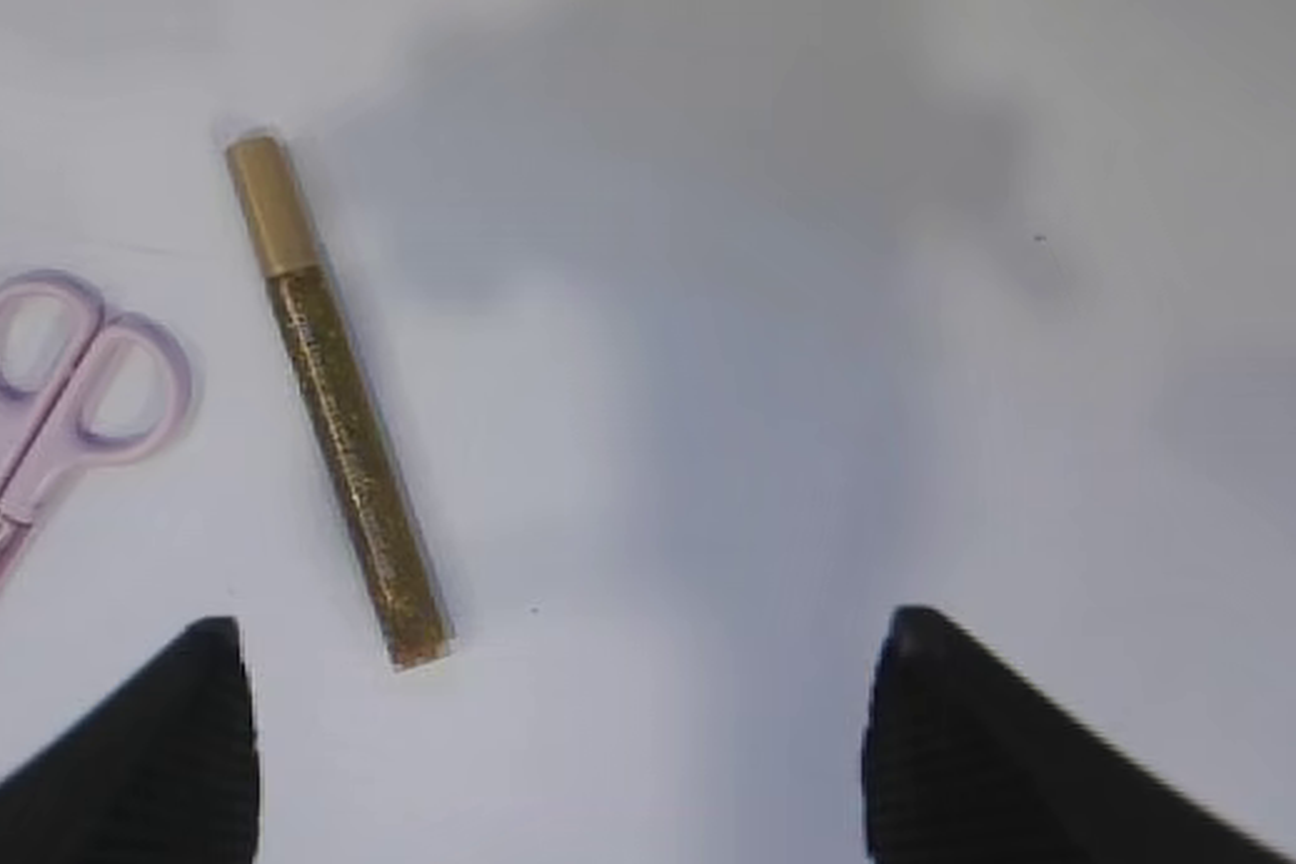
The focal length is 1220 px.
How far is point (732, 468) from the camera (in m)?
0.298
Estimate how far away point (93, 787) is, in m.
0.086
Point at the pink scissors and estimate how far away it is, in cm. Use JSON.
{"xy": [41, 438], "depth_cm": 29.3}
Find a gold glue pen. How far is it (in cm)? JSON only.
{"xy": [305, 310], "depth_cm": 28.4}
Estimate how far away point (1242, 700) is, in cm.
30.1
